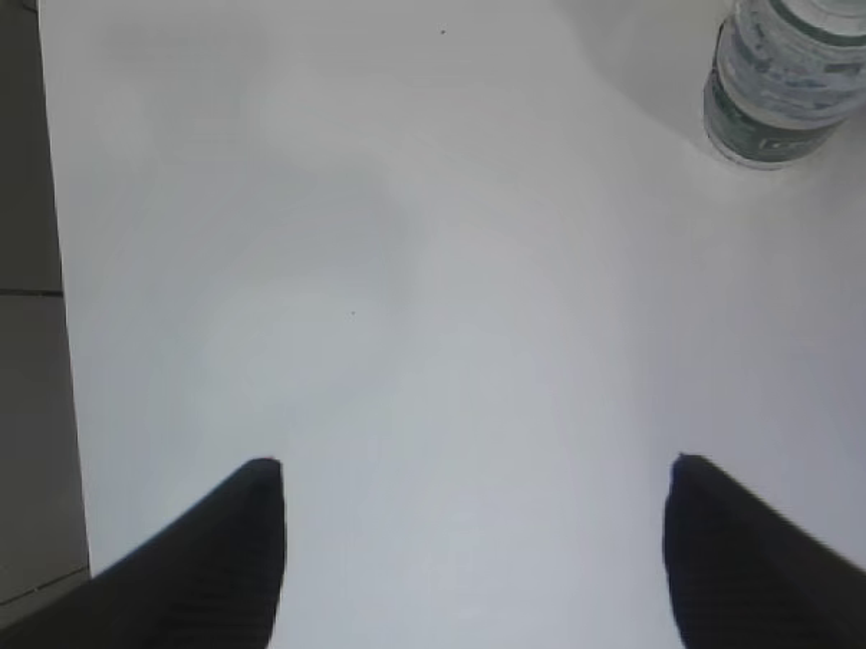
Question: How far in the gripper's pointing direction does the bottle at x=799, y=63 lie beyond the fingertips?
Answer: 14.3 cm.

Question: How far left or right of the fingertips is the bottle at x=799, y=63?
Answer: 10.6 cm to the right.

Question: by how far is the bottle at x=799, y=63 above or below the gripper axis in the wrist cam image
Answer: 6.8 cm up.

